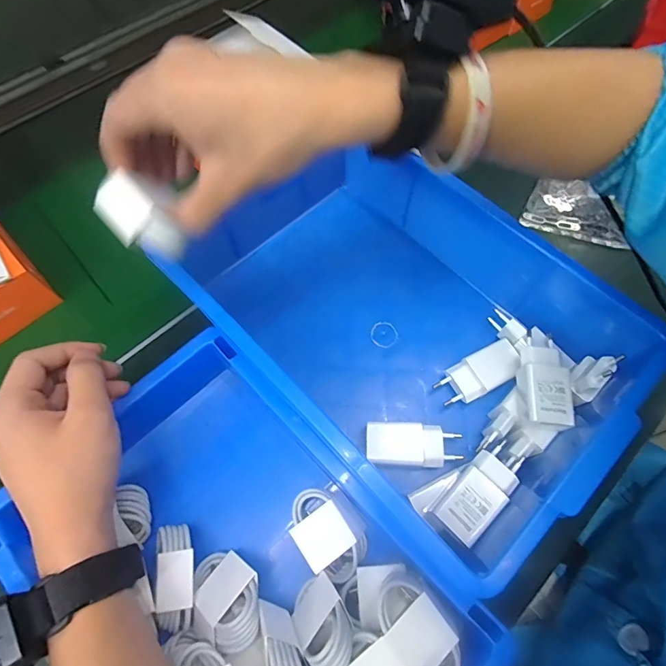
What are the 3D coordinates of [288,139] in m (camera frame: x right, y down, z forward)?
(-0.023, -0.101, 0.215)

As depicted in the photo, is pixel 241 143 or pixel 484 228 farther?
pixel 484 228

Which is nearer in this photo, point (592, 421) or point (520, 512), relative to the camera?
point (520, 512)

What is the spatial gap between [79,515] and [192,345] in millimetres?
139

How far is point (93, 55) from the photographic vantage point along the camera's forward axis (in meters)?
0.64

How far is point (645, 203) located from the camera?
0.24 m

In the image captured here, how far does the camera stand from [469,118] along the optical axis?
22.5 cm

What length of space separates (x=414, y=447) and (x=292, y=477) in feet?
0.35

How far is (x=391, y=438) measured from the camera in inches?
13.16

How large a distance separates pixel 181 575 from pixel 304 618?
0.09 m

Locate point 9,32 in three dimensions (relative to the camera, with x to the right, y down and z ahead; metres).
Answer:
(-0.734, -0.681, 0.959)

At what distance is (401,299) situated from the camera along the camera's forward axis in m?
0.41

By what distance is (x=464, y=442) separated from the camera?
351 mm

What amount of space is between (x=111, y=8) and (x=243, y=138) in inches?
49.06

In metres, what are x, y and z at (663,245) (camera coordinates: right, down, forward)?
(0.193, -0.051, 0.233)

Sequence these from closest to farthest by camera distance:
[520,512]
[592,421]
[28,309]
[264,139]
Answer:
[264,139] → [520,512] → [592,421] → [28,309]

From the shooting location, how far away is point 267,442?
1.139 feet

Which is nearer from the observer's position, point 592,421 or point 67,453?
point 67,453

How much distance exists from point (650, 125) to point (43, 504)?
41.2 centimetres

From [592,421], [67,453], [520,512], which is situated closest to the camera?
[67,453]

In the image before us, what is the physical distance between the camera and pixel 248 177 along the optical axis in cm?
22.3

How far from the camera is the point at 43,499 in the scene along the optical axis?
0.783 ft

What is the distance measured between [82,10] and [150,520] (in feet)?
3.84
